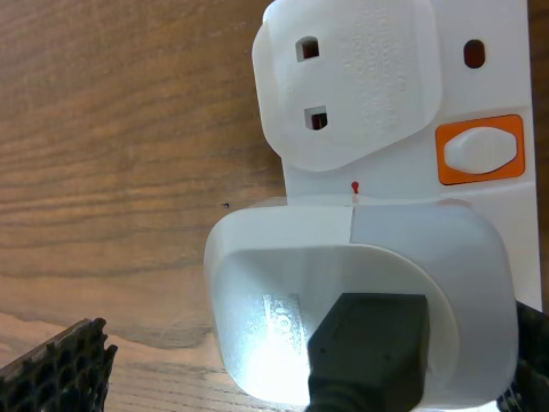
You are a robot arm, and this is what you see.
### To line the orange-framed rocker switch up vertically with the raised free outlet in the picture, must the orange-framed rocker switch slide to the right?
no

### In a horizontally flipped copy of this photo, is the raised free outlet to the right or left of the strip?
right

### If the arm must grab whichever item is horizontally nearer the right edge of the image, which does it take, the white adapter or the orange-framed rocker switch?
the orange-framed rocker switch

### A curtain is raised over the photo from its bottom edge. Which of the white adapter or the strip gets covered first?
the white adapter

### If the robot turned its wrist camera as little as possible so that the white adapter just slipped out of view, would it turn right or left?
left

